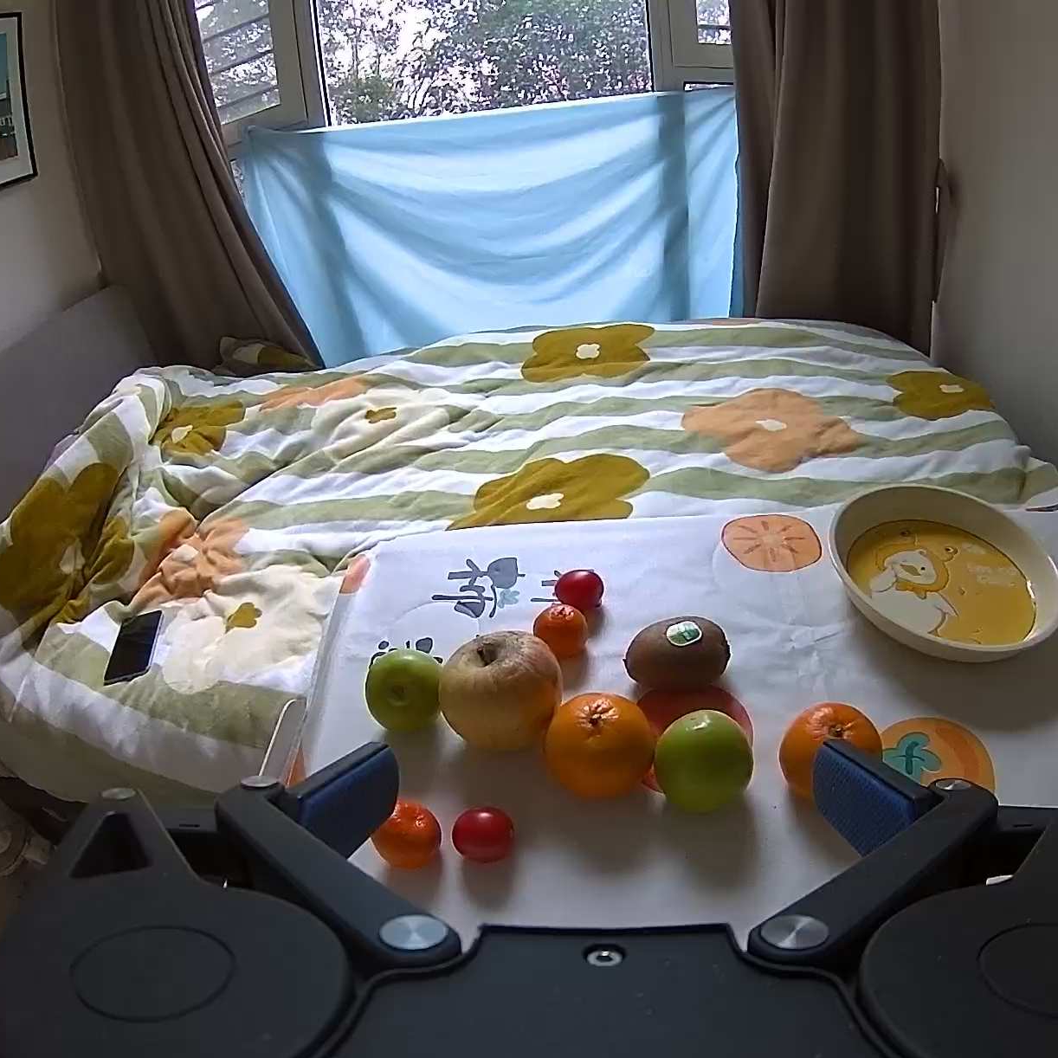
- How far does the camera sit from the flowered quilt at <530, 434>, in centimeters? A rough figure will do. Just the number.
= 105
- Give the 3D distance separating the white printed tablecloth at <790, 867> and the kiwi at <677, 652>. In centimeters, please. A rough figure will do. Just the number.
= 14
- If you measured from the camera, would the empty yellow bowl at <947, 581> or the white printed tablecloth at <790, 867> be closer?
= white printed tablecloth
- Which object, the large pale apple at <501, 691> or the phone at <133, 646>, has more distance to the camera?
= phone
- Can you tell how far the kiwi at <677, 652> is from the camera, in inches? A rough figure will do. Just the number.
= 15
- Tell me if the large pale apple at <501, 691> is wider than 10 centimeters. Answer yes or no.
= no
